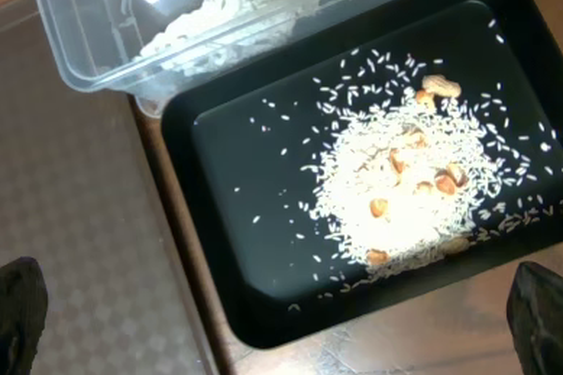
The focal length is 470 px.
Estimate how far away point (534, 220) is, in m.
0.33
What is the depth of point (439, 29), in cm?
35.6
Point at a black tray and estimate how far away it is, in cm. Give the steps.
Position in the image: (466, 22)
Opposite edges: (342, 24), (441, 285)
Apparent span = √((441 - 342)² + (285 - 24)²) = 279 px
Actual span ≈ 20.0 cm
Distance = focal length · actual span / apparent span = 470 · 20.0 / 279 = 33.7 cm
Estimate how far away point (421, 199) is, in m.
0.34
